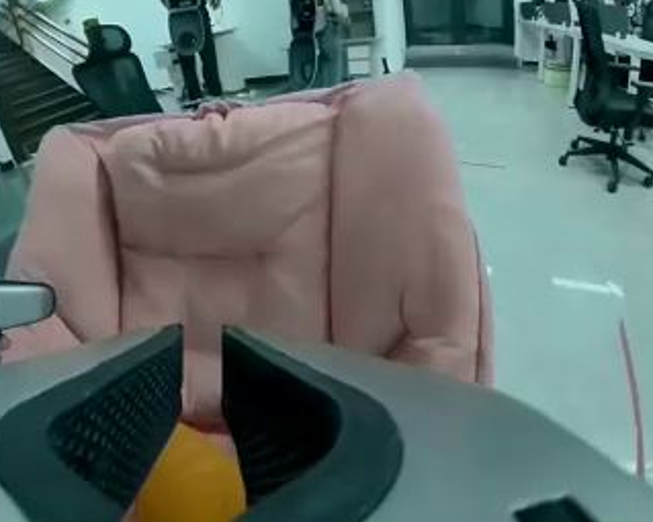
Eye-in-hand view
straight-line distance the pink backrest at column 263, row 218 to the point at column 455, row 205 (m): 0.237
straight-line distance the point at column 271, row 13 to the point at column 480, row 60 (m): 2.766
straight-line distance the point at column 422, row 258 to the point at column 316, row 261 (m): 0.155
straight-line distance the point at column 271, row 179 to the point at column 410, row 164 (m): 0.174
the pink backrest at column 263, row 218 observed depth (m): 0.419
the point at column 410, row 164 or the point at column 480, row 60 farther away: point at column 480, row 60
